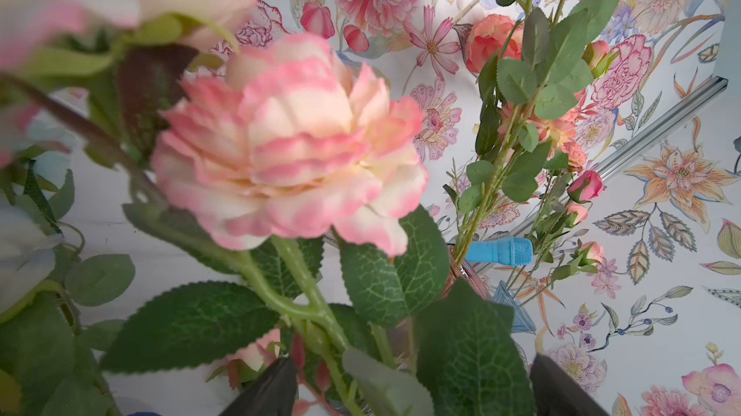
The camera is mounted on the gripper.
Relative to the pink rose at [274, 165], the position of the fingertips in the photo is lower.
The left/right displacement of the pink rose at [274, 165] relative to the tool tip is 0.033m left.
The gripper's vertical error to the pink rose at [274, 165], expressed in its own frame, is 0.066m up.
